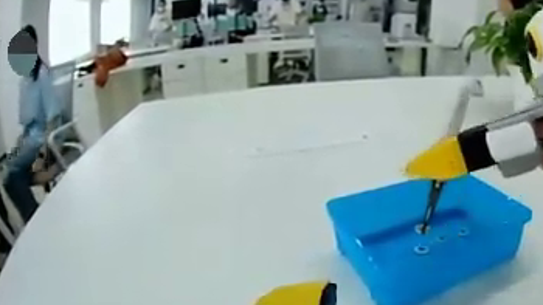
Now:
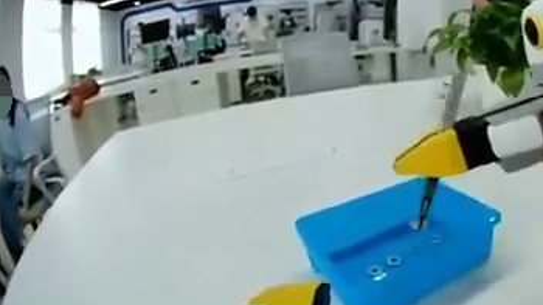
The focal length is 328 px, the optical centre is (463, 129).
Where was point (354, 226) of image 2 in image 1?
[384, 213]
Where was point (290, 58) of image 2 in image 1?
[321, 44]
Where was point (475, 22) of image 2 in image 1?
[512, 22]
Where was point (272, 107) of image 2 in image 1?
[299, 91]
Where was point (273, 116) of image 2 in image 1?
[301, 100]
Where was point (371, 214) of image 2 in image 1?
[402, 202]
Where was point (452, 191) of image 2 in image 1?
[482, 184]
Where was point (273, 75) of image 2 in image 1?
[302, 60]
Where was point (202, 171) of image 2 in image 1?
[228, 146]
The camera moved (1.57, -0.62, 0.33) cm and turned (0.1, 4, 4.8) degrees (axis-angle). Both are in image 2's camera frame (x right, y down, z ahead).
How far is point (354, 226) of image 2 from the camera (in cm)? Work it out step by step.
In image 1: (384, 213)
Lens distortion: too large to triangulate
Depth by eye ≈ 31.7 cm
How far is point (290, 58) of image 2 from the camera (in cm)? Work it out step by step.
In image 1: (321, 44)
Lens distortion: too large to triangulate
Depth by eye ≈ 154.2 cm
